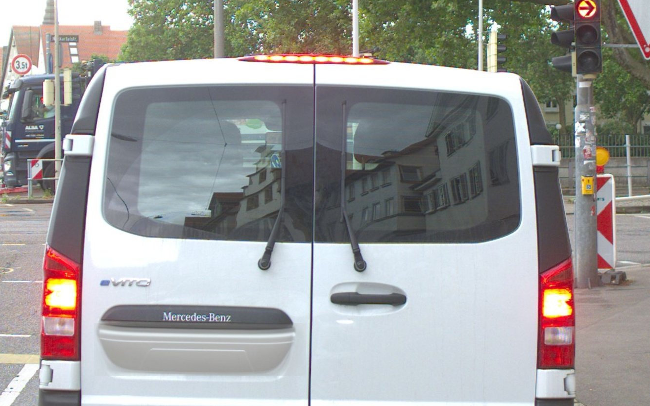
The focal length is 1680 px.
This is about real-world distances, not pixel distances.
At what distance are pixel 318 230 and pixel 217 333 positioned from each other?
0.47 meters

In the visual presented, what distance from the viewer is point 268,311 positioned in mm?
5445

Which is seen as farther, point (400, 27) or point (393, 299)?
point (400, 27)

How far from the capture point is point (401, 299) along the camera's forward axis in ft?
18.0

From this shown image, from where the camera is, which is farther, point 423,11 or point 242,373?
point 423,11

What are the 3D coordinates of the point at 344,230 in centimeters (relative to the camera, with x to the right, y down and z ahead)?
(6, 9, 542)

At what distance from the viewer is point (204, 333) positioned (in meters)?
5.41

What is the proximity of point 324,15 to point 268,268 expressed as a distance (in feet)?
143

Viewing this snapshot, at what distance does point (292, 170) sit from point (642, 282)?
13679 millimetres

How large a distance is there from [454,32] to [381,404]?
4790 cm

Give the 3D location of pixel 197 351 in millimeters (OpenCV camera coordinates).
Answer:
(-418, 485, 5494)

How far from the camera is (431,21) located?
166 ft

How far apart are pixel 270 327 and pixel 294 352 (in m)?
0.11

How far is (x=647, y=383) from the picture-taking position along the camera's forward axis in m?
10.7

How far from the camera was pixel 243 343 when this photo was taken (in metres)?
5.46

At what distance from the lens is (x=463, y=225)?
5.48 metres

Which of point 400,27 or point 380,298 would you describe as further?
point 400,27

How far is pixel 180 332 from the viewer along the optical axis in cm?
540

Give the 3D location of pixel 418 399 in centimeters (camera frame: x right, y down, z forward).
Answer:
(30, 63, 547)

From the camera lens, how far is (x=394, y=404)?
17.9ft

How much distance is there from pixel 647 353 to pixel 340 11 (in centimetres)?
3594
